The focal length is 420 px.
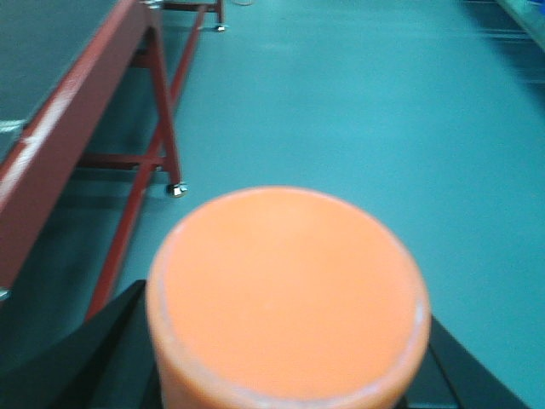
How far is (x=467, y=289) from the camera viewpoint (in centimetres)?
130.6

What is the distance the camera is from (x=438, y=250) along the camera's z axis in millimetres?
1403

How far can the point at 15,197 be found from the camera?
0.543 meters

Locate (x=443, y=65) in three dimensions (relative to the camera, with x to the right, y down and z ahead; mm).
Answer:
(938, -627, 2201)

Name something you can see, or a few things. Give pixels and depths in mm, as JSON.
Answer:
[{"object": "orange cylinder", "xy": [287, 290], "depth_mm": 87}]

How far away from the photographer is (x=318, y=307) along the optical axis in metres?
0.084

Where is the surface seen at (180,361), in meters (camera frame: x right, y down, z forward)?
(-0.014, 0.031, 0.074)

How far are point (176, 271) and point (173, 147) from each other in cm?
134.1

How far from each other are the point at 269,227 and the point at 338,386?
0.037 m

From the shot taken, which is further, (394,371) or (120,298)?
(120,298)

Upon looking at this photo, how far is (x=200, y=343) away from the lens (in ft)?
0.252

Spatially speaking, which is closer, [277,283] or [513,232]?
[277,283]

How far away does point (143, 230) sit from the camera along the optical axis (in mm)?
1431

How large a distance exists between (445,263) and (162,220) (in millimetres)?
956

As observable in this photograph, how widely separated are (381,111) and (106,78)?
139.7 cm

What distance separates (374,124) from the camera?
1.847 m

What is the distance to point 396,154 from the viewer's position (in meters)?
1.721

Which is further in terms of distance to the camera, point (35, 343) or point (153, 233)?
point (153, 233)
